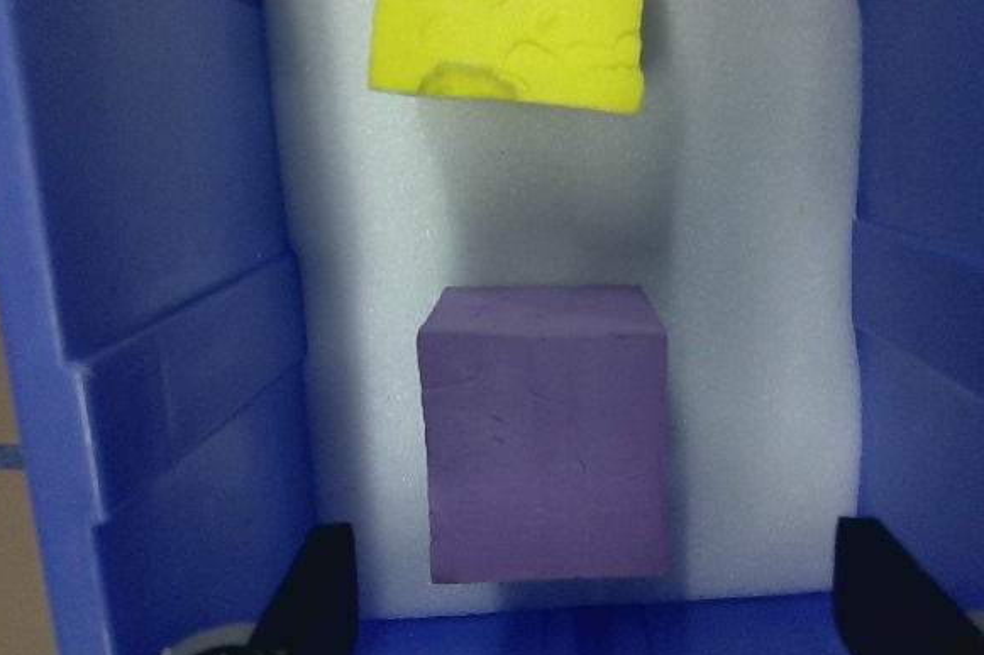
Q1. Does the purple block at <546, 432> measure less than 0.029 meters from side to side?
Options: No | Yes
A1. No

